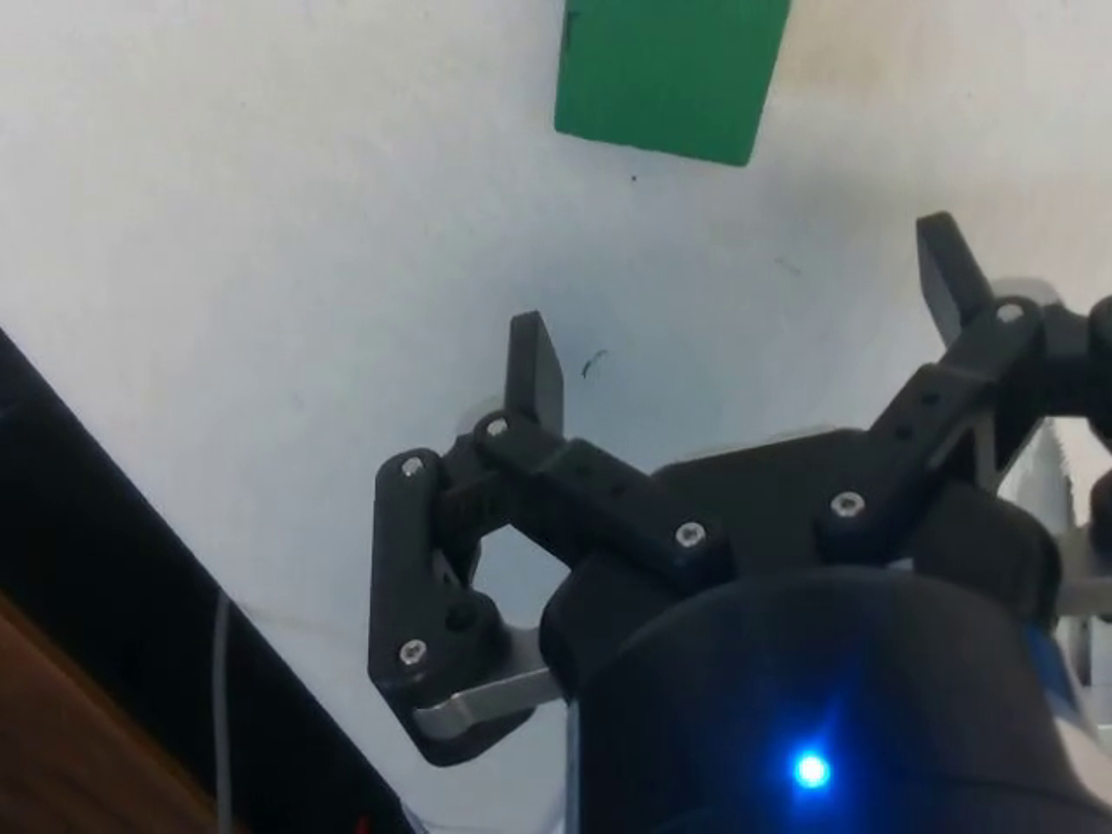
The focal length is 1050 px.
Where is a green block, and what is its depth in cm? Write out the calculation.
Pixel: (669, 77)
Endpoints: (562, 61), (768, 83)
Size in pixels = sqrt((768 - 562)^2 + (83 - 61)^2) = 207 px
Actual size: about 4.7 cm
Depth = focal length * actual size / size in pixels = 1050 * 4.7 / 207 = 23.8 cm
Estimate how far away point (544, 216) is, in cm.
33.4
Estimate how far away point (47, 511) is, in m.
0.577
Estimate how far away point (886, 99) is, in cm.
29.0
